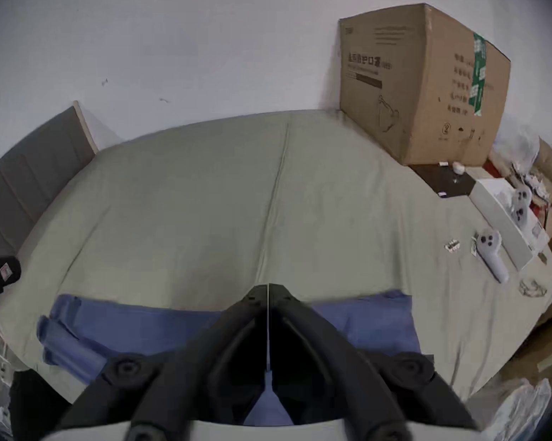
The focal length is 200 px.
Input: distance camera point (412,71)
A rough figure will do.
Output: 365 millimetres.
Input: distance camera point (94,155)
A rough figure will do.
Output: 795 millimetres.
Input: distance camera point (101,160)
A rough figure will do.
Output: 726 millimetres.
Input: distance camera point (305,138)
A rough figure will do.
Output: 661 millimetres.
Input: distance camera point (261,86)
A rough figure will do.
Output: 844 millimetres.
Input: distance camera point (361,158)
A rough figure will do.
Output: 558 millimetres.
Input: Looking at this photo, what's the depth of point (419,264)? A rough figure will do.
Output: 304 millimetres.
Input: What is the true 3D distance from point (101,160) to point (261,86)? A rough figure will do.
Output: 902 millimetres.
